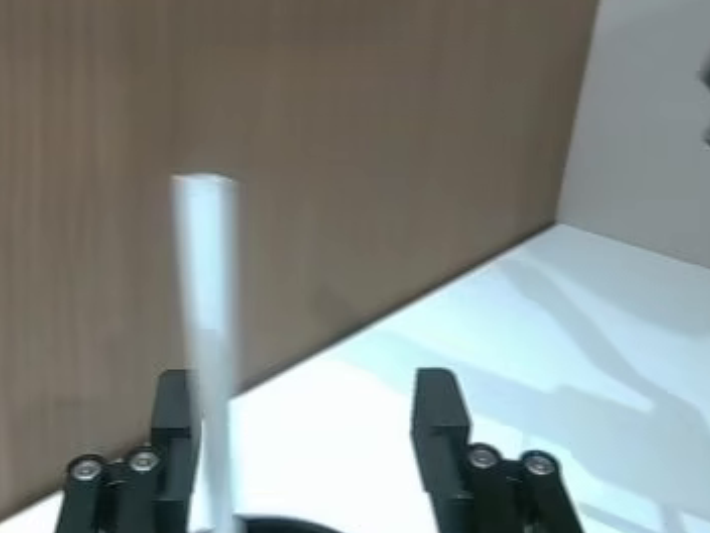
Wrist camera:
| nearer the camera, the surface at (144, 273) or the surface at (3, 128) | surface at (3, 128) |
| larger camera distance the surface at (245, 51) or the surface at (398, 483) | surface at (398, 483) |
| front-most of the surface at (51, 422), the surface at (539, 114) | surface at (51, 422) |
